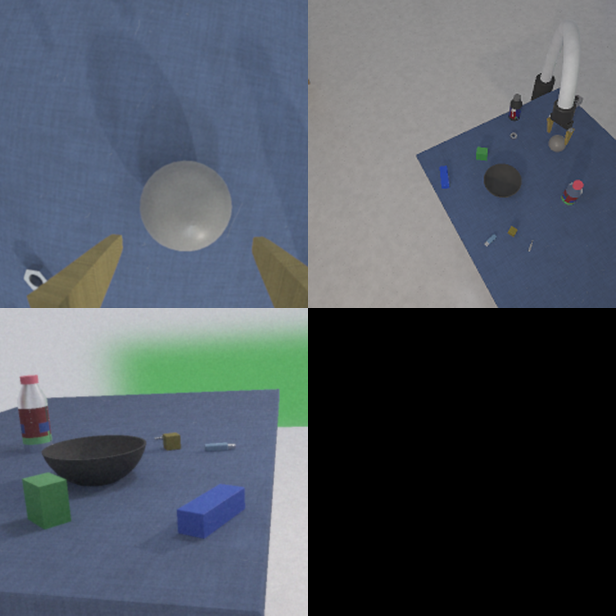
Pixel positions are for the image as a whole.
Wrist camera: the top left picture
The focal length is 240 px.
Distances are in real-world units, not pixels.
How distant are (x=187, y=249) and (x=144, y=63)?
0.150m

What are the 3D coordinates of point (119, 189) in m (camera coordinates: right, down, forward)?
(-0.030, 0.031, 0.204)

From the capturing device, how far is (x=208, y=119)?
0.650 feet

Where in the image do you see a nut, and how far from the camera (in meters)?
(38, 271), 0.200 meters

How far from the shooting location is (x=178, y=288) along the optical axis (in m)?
0.215

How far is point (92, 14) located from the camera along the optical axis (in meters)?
0.189

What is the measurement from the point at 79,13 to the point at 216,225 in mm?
213

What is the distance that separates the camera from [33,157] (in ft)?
0.663

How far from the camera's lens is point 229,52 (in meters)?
0.192

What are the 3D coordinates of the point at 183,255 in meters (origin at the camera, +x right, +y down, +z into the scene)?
(0.025, 0.096, 0.211)

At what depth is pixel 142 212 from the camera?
15.8cm

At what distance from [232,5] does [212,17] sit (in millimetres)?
26

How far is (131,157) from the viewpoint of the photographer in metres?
0.202

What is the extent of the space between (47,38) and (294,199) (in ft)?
0.938

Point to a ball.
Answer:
(185, 206)

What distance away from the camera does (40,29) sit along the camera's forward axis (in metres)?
0.190
